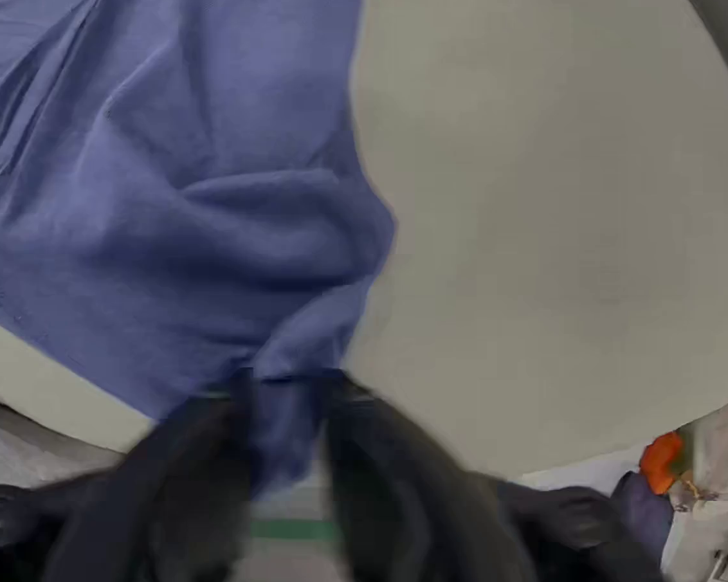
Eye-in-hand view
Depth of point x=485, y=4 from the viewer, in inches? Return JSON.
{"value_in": 7.1}
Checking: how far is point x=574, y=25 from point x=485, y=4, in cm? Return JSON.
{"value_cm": 8.6}
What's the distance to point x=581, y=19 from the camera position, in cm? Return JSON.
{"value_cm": 20.5}
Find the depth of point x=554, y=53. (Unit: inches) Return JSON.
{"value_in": 7.5}
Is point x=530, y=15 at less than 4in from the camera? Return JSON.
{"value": false}
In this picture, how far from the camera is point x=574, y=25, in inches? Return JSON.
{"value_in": 7.9}
